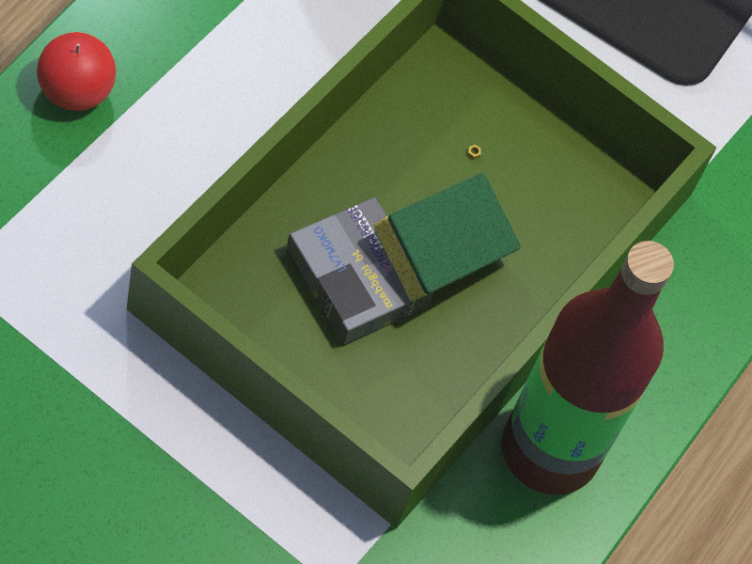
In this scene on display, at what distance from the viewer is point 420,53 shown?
191.5cm

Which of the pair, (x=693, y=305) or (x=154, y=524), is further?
(x=693, y=305)

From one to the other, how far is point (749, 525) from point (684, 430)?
2.898 ft

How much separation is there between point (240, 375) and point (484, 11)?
0.373 m

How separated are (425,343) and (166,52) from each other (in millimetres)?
317

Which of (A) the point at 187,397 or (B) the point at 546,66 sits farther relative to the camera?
(B) the point at 546,66

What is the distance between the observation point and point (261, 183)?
1812mm

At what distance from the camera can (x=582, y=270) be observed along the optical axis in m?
1.846

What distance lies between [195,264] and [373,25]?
10.48 inches

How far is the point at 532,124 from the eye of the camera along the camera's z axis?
1.899m

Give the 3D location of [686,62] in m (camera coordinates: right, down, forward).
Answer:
(0.252, -0.178, 1.939)

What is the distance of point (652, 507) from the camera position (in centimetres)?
264.3

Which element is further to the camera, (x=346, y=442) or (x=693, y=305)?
(x=693, y=305)

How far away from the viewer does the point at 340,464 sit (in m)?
1.715

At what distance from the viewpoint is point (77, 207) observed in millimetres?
1811

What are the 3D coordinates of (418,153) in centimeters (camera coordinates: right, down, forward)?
(3.4, -10.1, 187.2)

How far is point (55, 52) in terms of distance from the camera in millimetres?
1810

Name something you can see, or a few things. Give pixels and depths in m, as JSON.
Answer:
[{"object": "bottle", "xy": [588, 377], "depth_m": 1.592}]
